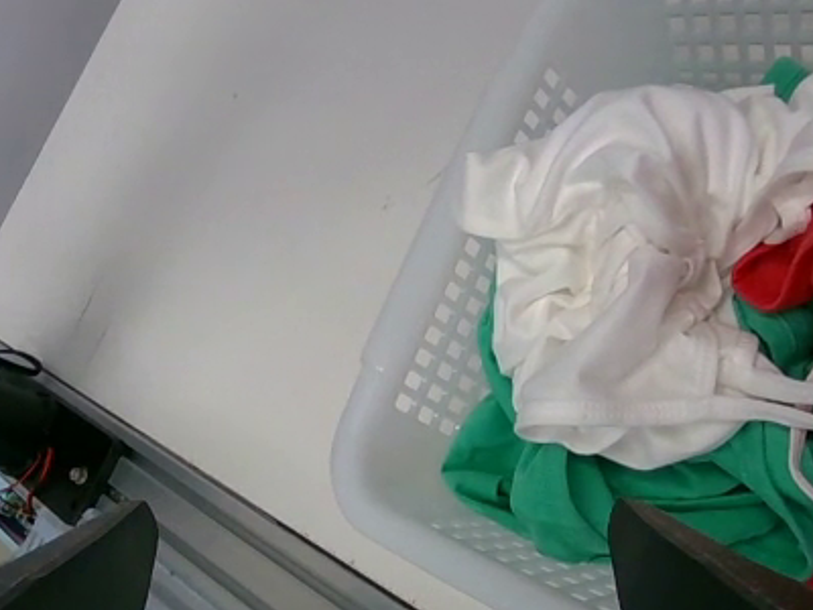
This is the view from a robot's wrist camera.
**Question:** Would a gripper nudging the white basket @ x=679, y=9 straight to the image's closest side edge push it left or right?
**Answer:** Right.

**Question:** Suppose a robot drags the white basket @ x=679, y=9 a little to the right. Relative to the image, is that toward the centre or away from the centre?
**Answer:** Away from the centre.

